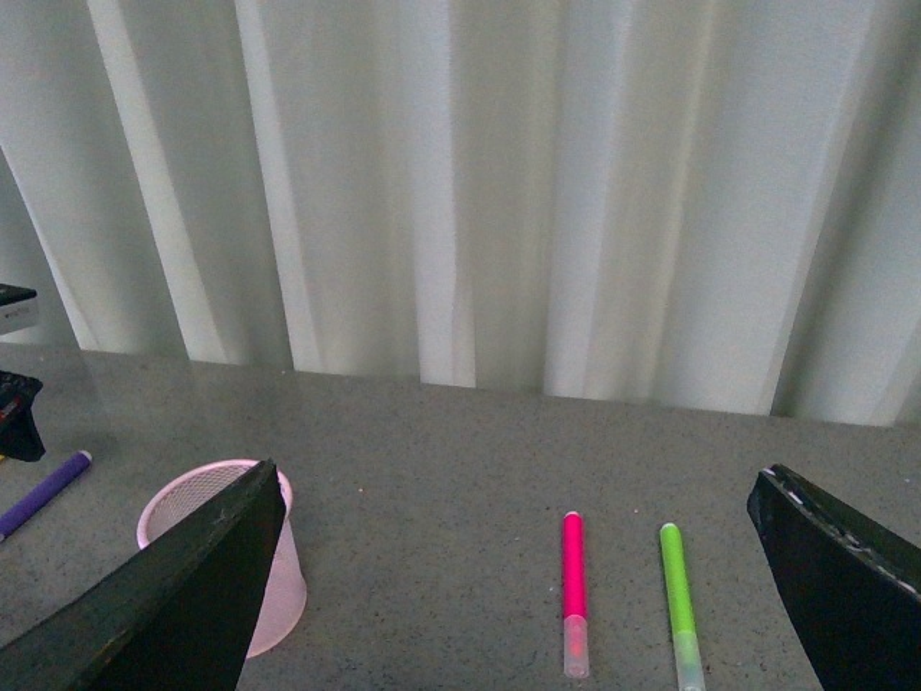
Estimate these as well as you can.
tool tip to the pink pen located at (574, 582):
349mm
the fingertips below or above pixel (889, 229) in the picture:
Below
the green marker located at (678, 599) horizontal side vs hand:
Right
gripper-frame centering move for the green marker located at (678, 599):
Right: 142mm / down: 275mm
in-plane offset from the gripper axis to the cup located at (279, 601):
Left: 127mm / down: 260mm
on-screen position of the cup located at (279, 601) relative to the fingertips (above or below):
Below
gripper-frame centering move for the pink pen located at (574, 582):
Right: 74mm / down: 279mm
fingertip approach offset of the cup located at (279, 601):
167mm
